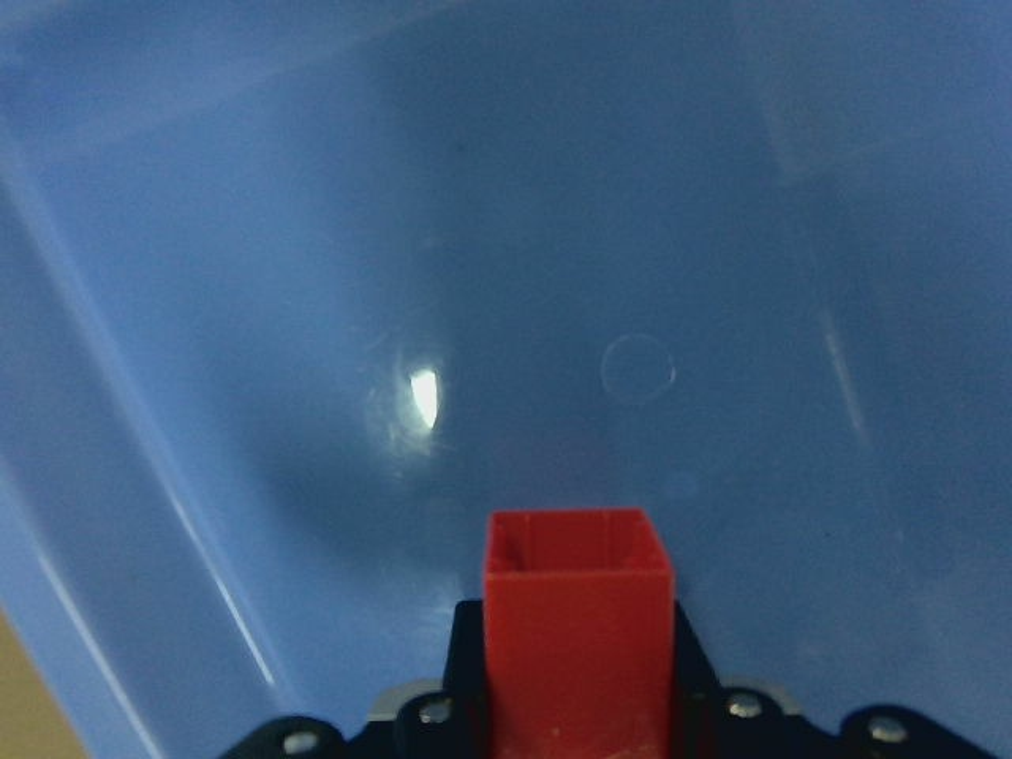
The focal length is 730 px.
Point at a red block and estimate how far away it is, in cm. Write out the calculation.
Position in the image: (577, 581)
Opposite edges: (486, 634), (672, 634)
Size in pixels = 672 − 486 = 186 px
Physical size ≈ 3.1 cm
Distance from the camera = focal length × physical size / size in pixels = 730 × 3.1 / 186 = 12.2 cm
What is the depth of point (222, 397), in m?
0.165
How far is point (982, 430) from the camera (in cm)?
17.2
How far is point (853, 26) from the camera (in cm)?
15.5
